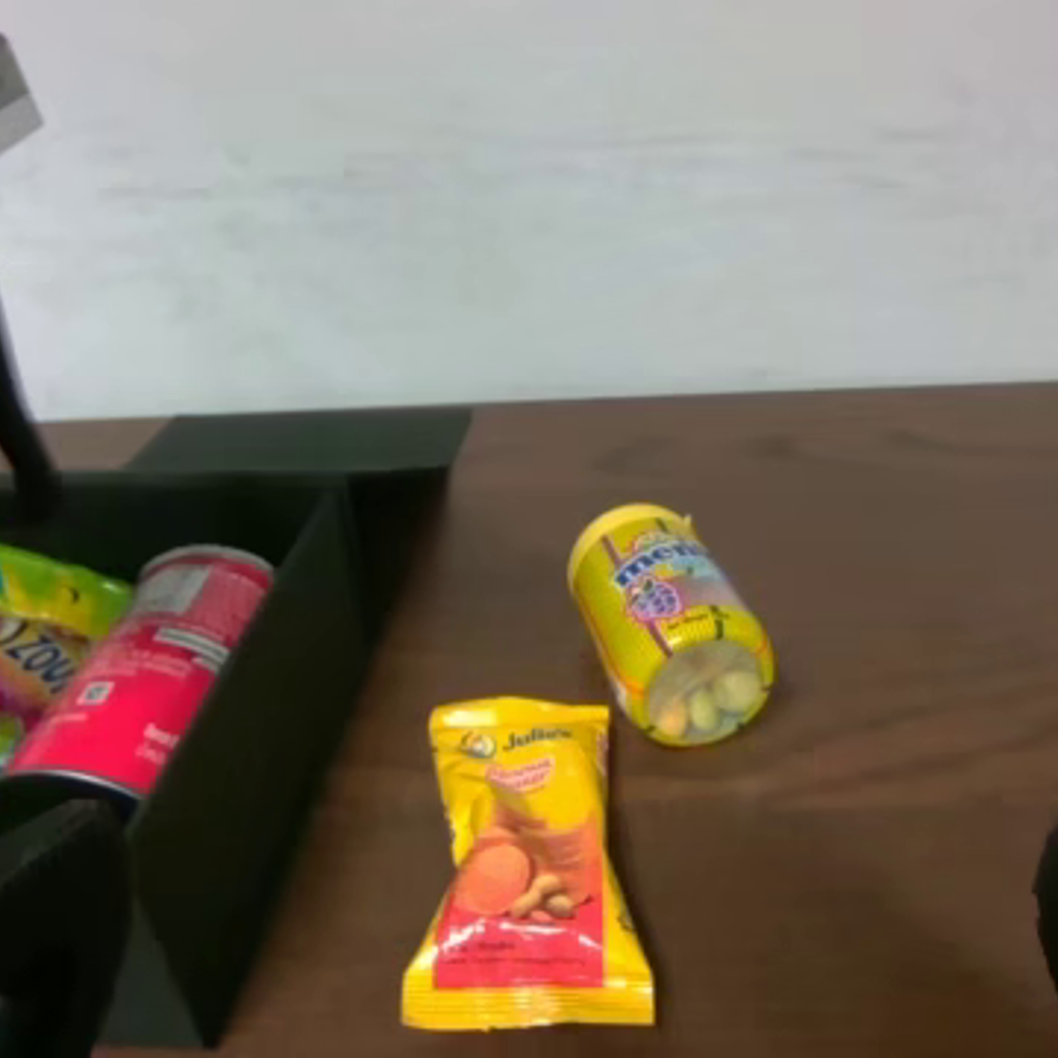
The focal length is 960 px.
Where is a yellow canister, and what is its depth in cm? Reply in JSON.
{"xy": [680, 636], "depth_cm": 31.2}
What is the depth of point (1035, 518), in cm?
46.1
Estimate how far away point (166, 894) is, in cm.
23.6
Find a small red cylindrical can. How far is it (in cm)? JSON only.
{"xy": [119, 718], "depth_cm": 26.9}
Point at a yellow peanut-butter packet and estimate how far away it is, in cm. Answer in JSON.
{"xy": [530, 959], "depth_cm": 24.9}
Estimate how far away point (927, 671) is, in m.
0.369
